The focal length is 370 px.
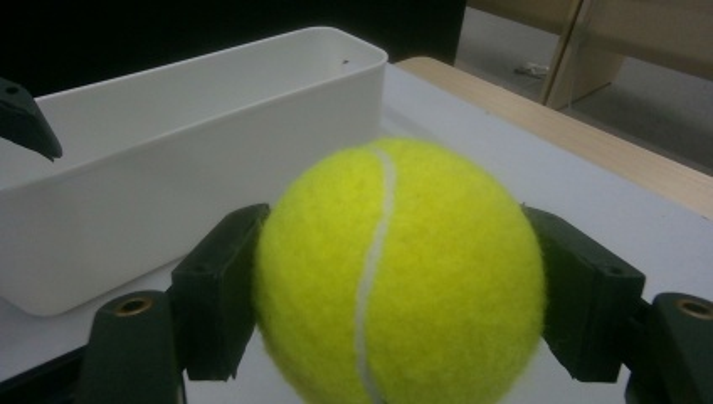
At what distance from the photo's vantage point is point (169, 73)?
0.259 meters

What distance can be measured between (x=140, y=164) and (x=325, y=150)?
0.400 feet

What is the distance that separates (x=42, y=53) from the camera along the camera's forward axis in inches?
33.10

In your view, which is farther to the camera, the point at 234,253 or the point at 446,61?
the point at 446,61

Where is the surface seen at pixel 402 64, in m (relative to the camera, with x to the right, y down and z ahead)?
(0.068, -0.200, 0.533)

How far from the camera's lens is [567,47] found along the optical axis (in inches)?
57.45

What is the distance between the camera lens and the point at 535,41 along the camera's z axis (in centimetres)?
230.4

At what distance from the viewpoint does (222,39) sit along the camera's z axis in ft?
3.448

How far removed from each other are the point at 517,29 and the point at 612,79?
0.822 meters

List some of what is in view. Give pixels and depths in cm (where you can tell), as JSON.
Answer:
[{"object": "white bin", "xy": [194, 143], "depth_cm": 20.5}, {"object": "ball", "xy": [401, 270]}]

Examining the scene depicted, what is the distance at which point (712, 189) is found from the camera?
0.325 m

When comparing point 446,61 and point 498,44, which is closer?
point 446,61

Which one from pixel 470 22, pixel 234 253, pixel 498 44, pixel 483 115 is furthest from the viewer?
pixel 470 22

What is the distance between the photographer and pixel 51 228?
18.4 cm

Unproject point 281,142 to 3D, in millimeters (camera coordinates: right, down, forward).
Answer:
(-49, -39, 242)

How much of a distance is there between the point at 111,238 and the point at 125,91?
106 mm

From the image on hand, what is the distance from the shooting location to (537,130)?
0.404 meters

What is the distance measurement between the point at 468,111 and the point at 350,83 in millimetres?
196
